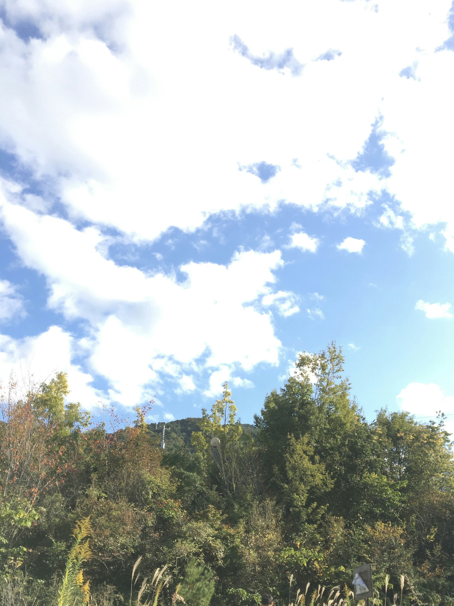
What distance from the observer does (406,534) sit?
1731 cm

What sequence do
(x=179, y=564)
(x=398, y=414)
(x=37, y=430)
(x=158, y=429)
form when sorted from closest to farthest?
(x=179, y=564) < (x=37, y=430) < (x=398, y=414) < (x=158, y=429)

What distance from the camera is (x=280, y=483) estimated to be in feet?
67.8

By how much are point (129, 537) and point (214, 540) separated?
3035mm

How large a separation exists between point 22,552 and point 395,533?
42.4ft

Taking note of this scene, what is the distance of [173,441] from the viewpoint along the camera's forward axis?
162 feet

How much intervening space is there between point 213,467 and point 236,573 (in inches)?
371

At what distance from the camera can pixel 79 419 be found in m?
25.8

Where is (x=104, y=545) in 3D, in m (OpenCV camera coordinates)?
(-4.24, 8.36, 15.06)

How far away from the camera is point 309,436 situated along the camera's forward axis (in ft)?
71.8

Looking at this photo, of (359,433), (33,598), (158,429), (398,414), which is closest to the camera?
(33,598)

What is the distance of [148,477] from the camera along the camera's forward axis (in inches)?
754

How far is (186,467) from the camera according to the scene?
79.2 ft

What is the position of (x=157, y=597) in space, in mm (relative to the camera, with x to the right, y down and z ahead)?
(-1633, 6920, 10273)

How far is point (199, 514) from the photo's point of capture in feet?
59.4

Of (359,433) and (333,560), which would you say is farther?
(359,433)

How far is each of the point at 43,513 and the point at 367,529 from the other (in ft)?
41.0

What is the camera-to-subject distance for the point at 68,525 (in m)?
16.8

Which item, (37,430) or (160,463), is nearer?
(37,430)

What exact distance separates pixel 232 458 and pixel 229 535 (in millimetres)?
7304

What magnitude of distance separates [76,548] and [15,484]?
7.95 meters

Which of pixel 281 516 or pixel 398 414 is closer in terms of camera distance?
pixel 281 516

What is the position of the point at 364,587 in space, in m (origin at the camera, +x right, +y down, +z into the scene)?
(2.46, 5.07, 7.79)
